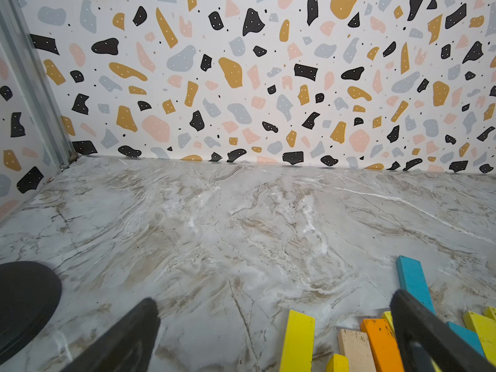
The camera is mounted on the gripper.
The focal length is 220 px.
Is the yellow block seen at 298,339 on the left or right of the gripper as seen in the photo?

Confirmed: right.

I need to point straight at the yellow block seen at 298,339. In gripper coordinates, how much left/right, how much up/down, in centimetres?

It's 3.3 cm right and 15.3 cm down.

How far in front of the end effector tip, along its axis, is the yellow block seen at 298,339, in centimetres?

Estimated 7.5 cm.

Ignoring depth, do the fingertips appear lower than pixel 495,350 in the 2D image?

No.

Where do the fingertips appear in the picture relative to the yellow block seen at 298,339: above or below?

The fingertips appear above the yellow block seen at 298,339 in the picture.

